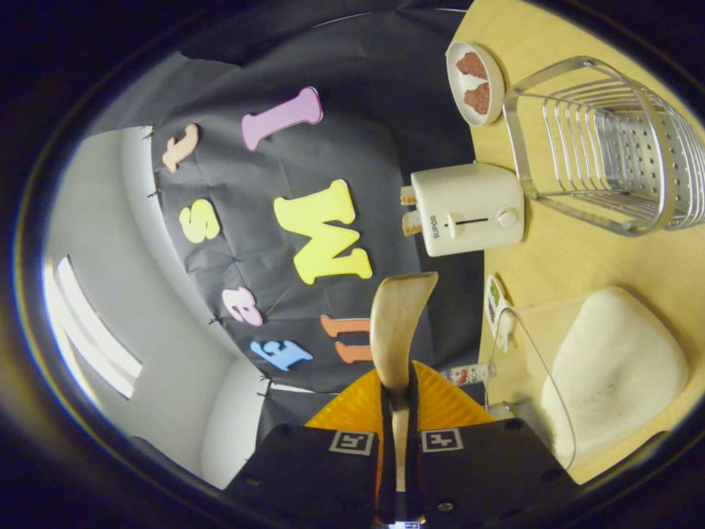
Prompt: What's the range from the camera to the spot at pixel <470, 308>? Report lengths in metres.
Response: 0.743 metres

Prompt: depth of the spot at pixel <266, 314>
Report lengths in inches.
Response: 40.5 inches

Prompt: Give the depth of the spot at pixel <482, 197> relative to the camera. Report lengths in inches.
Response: 11.2 inches

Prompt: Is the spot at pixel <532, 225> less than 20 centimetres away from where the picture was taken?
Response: no

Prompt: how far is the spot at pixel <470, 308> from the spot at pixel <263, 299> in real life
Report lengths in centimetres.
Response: 85.8 centimetres

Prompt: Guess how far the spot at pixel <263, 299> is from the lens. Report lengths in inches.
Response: 39.6 inches

